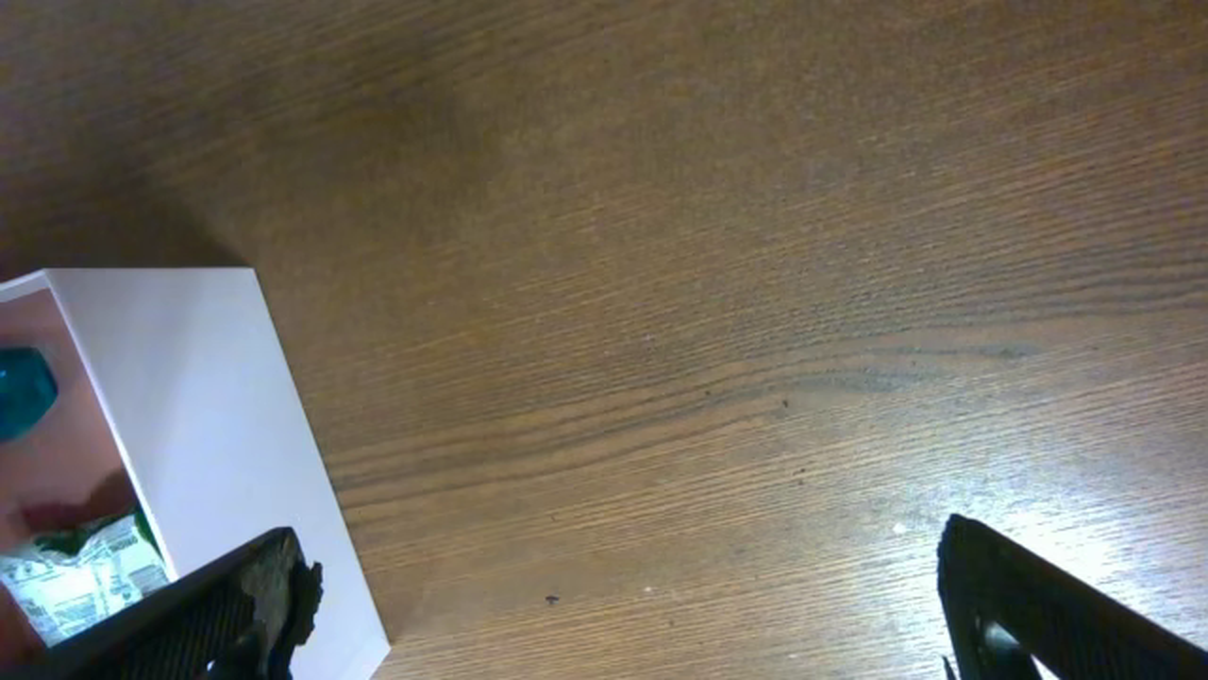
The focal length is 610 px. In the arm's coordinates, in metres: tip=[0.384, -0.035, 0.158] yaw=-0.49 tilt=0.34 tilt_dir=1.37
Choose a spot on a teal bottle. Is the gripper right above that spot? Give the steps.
Teal bottle: at (40, 386)
Where the gripper would land: (640, 380)
Error right in the image ≈ -0.278 m
Error up in the image ≈ -0.008 m
Image right, in the arm's axes = (cos(yaw), sin(yaw)) = (cos(-0.49), sin(-0.49)) = (0.882, -0.471)
Image up, in the arm's axes = (-sin(yaw), cos(yaw)) = (0.471, 0.882)
Move = error right × image right + error up × image up = -0.278 × (0.882, -0.471) + (-0.008) × (0.471, 0.882) = (-0.249, 0.124) m
New position = tip + move = (0.384, -0.035) + (-0.249, 0.124) = (0.135, 0.089) m
Length of the move = √((-0.249)² + 0.124²) = 0.278 m
Lined up (within 0.02 m)? 0.278 ≥ 0.02, so no
